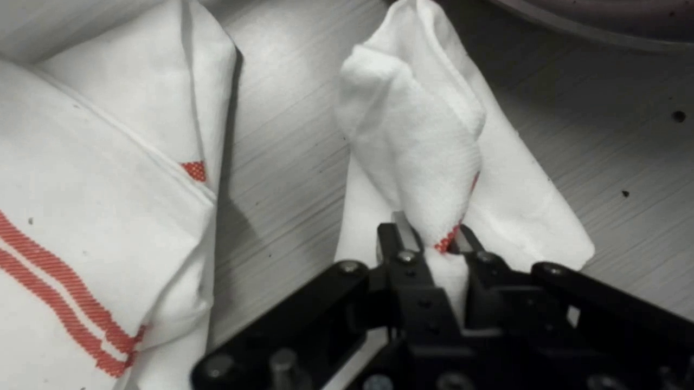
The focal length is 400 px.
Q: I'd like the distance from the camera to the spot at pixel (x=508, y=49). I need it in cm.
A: approximately 19.7 cm
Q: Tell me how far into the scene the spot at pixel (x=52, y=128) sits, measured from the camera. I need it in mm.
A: approximately 181 mm
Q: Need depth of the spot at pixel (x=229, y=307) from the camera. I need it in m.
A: approximately 0.206 m
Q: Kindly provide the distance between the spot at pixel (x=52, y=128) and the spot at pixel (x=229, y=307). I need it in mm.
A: approximately 118 mm
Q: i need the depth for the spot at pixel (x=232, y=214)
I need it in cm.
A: approximately 20.4 cm
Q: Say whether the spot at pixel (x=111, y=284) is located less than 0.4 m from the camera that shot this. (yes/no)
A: yes
